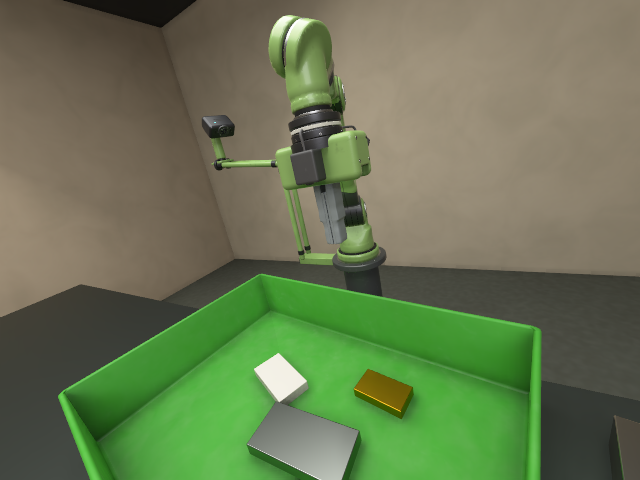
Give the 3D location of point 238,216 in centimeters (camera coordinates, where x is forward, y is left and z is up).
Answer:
(369.8, 112.8, 32.5)

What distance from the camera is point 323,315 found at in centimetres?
75.2

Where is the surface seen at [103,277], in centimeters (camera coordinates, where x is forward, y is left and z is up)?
(266.5, 216.0, -37.4)

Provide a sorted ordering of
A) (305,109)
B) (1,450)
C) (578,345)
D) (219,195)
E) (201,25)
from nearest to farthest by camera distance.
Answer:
(305,109) < (1,450) < (578,345) < (201,25) < (219,195)

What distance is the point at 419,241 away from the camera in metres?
2.579

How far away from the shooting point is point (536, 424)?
0.303 metres

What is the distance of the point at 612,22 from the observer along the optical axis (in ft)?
5.079

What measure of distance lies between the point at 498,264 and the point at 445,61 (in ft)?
5.538

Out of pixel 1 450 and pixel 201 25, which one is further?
pixel 201 25

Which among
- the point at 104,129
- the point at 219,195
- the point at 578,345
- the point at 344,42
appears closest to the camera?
the point at 578,345

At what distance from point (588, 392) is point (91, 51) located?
402.1 cm

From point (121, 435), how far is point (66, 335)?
78.0 centimetres

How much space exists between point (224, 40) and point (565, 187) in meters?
3.380

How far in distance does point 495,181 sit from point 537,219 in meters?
0.426

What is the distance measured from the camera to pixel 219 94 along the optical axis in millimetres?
3099

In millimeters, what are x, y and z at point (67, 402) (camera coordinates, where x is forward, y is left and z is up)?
(489, 463, -298)

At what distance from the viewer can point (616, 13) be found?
5.019ft

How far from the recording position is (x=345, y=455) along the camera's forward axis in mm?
418

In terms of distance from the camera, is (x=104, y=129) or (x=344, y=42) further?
(x=104, y=129)

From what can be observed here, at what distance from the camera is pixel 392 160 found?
2427 millimetres

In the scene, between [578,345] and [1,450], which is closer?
[1,450]

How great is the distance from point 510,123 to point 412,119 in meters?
0.694

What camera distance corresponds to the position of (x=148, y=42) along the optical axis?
3.038 m
